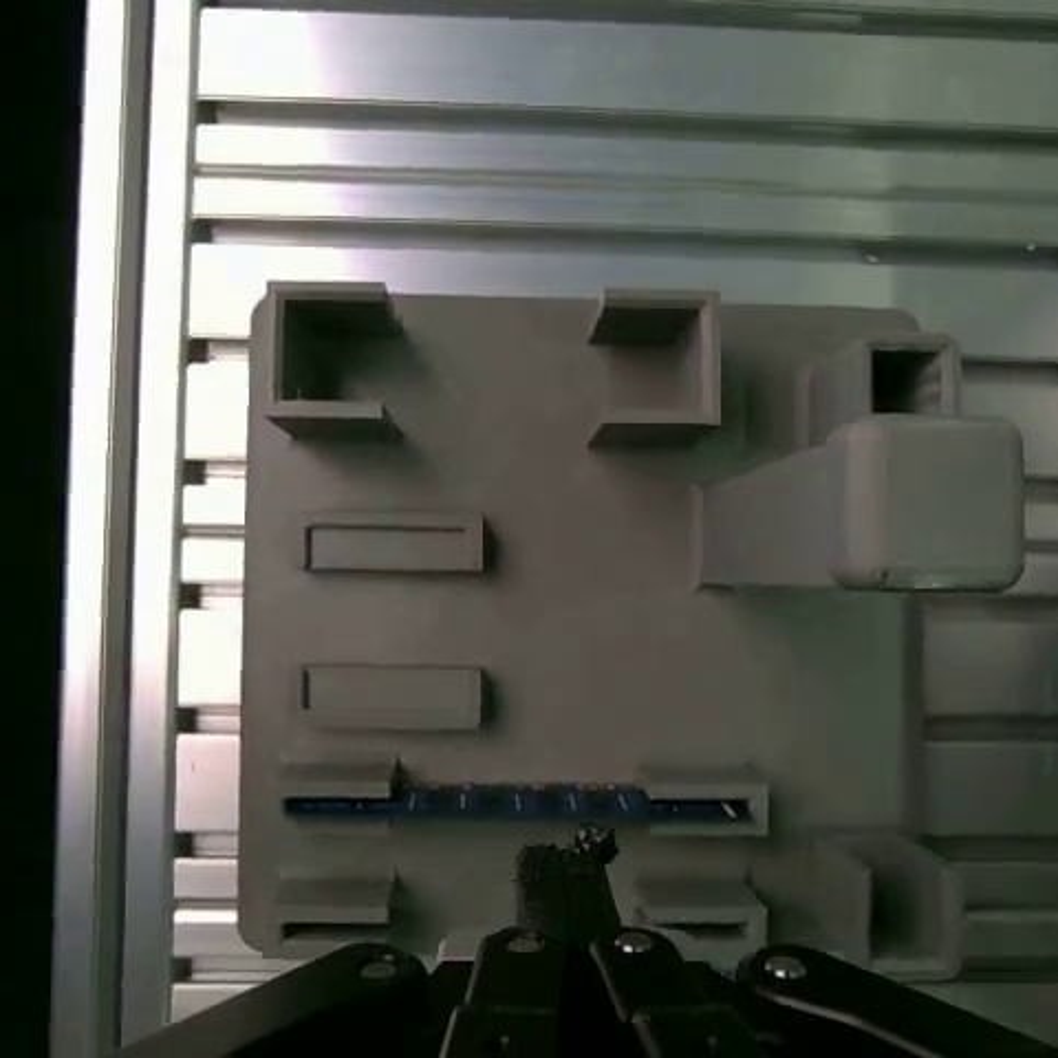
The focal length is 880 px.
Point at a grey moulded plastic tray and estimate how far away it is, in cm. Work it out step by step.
Pixel: (589, 556)
Opposite edges: (245, 614), (910, 639)
Size in the image = sqrt((910 - 245)^2 + (639 - 614)^2) = 665 px
Physical size: about 21.3 cm
Depth = focal length * physical size / size in the image = 880 * 21.3 / 665 = 28.2 cm
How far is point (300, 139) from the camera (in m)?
0.29
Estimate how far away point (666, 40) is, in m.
0.29
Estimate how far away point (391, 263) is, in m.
0.28
